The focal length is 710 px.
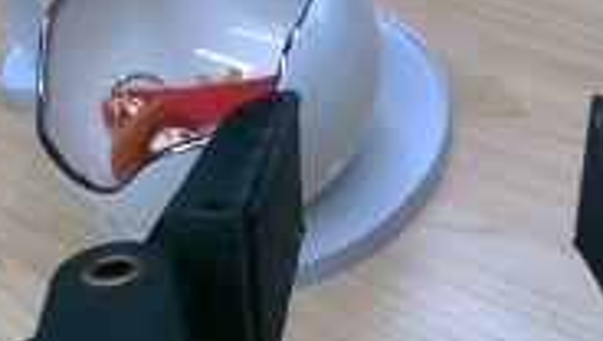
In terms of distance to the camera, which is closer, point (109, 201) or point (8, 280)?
point (109, 201)

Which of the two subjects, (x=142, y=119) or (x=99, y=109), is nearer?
(x=142, y=119)

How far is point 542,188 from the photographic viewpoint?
29.1 cm

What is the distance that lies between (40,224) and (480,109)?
20.9 centimetres

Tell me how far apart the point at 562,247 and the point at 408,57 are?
11.7cm

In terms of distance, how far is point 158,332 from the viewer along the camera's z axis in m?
0.063

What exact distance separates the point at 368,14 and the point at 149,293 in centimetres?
20.4

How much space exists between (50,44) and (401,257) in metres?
0.163

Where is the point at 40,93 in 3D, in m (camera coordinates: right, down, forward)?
(-0.097, -0.030, 0.281)

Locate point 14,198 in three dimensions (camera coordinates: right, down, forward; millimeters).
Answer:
(-135, 13, 360)

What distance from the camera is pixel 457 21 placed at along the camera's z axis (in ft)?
1.200

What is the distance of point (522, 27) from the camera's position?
0.351 meters

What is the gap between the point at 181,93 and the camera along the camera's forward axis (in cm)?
31.2

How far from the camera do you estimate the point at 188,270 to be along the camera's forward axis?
0.254ft

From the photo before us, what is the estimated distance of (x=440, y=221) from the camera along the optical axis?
0.293m

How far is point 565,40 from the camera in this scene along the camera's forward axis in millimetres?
339

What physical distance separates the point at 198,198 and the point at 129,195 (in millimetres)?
169

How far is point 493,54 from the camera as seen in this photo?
34.5cm

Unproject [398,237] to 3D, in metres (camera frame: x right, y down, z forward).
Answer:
(0.040, 0.027, 0.293)

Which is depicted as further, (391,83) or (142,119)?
(391,83)

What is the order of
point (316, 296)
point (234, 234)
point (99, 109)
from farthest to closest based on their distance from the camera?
point (99, 109)
point (316, 296)
point (234, 234)

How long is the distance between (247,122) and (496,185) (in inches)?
8.59

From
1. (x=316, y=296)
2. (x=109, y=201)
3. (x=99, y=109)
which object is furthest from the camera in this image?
(x=99, y=109)
